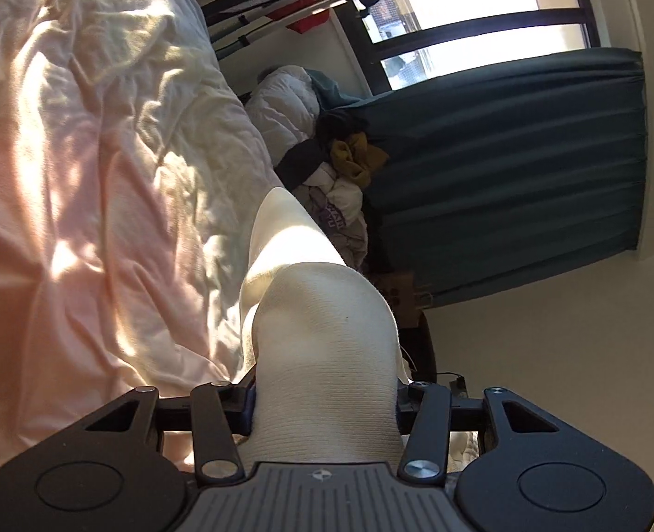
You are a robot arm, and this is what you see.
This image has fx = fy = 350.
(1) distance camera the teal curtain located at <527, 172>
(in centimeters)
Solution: around 157.6 cm
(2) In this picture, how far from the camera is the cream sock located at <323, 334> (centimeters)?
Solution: around 11.6 cm
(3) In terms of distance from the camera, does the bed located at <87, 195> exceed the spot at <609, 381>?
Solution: no
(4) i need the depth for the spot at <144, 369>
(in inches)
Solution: around 10.6 in
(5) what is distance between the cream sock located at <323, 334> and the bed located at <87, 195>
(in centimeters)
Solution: around 27.5 cm
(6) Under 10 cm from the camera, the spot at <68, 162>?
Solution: no
